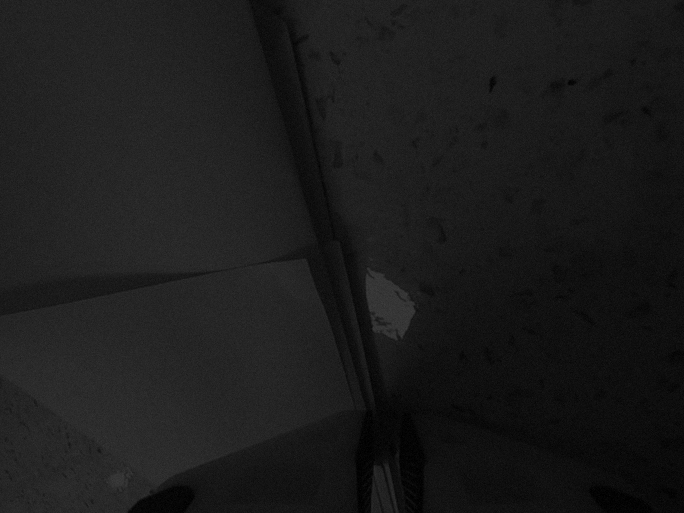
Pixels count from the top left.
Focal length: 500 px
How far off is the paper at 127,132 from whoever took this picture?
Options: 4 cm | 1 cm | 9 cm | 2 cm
9 cm
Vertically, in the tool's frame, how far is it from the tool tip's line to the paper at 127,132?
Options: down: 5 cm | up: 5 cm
up: 5 cm
